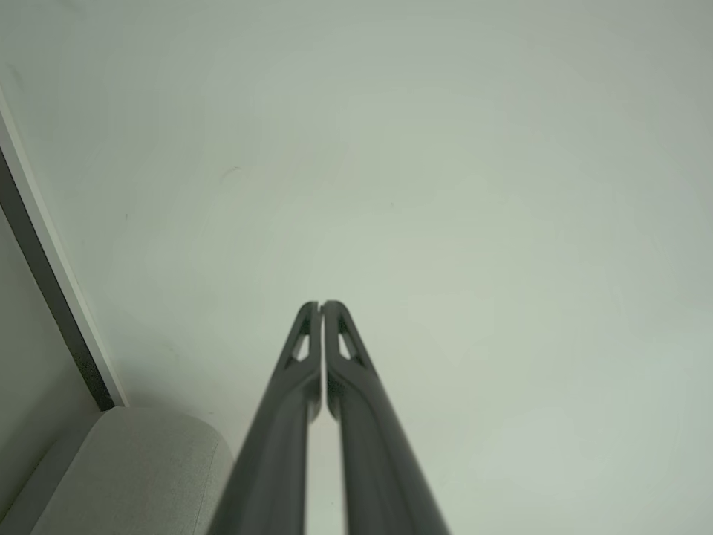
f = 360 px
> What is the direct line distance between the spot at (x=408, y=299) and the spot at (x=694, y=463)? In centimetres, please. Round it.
97 cm.
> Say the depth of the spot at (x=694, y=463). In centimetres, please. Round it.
98 cm.
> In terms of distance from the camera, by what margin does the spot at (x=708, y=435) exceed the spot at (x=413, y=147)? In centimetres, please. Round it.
39 cm.
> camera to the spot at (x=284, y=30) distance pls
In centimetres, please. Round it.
45 cm.
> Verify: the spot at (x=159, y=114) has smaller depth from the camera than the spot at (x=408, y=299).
Yes.
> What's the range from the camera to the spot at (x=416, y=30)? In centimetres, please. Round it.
46 cm.
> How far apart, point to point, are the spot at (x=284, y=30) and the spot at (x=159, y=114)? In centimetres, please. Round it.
20 cm.
